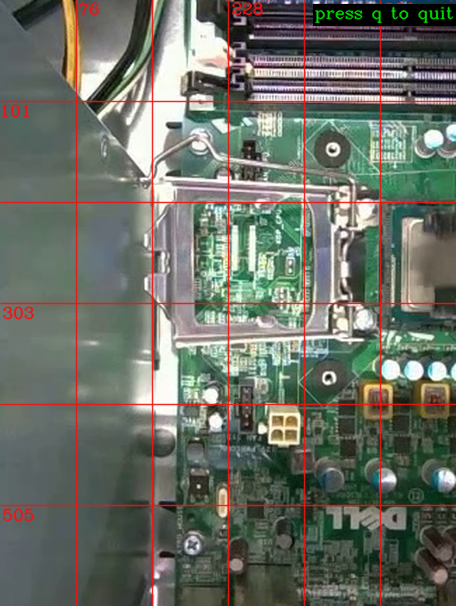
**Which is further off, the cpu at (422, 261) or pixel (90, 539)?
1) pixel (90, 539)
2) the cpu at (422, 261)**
2)

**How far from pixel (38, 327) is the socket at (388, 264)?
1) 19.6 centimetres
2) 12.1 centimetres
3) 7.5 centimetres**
2)

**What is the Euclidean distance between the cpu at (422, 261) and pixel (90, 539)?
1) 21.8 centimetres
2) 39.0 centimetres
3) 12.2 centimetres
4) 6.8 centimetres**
3)

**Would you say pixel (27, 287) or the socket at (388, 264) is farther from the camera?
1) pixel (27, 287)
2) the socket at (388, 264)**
2)

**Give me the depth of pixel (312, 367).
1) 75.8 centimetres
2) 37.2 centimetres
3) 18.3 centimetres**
3)

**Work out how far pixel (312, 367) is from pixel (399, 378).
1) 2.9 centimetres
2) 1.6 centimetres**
1)

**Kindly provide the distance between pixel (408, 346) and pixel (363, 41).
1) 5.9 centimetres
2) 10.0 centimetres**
2)

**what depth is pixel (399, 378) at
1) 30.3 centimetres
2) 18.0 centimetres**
2)

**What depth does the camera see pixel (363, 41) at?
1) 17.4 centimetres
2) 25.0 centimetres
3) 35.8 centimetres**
1)

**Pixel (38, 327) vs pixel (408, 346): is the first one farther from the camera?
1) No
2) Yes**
1)

